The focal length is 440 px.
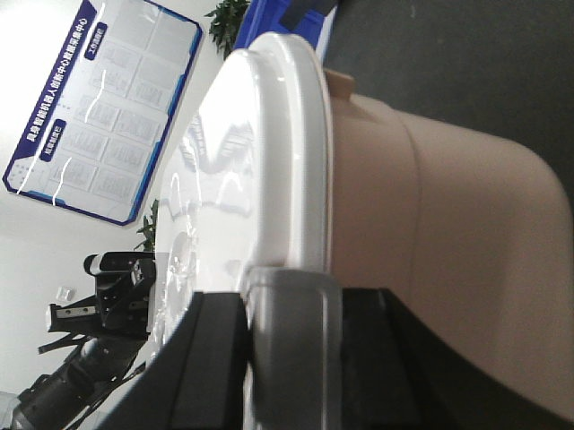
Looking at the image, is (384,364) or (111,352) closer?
(384,364)

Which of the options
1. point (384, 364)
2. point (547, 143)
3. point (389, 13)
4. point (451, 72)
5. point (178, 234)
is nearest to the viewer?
point (384, 364)

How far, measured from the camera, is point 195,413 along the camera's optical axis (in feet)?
0.225

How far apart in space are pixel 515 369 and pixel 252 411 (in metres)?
0.093

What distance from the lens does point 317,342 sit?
0.096 m

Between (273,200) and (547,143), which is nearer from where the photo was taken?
(273,200)

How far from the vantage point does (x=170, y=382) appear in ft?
0.249

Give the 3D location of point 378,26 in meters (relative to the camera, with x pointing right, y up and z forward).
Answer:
(0.126, 0.243, 0.623)

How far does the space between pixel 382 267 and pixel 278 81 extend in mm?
63

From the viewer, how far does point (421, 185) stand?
0.457 feet

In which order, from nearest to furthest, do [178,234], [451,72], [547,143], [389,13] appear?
[178,234], [547,143], [451,72], [389,13]

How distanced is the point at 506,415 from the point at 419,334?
0.075ft

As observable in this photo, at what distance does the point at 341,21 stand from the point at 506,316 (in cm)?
76.2

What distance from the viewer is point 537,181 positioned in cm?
15.8

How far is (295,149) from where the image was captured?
11.9 cm

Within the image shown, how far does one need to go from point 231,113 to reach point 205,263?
2.07 inches

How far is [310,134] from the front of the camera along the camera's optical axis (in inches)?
4.74

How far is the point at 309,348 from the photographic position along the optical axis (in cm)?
9.6

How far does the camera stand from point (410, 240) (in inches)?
5.31

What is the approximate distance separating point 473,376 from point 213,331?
4.9 cm

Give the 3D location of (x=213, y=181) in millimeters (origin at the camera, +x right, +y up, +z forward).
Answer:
(-27, 7, 161)

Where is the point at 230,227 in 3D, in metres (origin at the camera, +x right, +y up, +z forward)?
(-0.017, -0.008, 0.135)
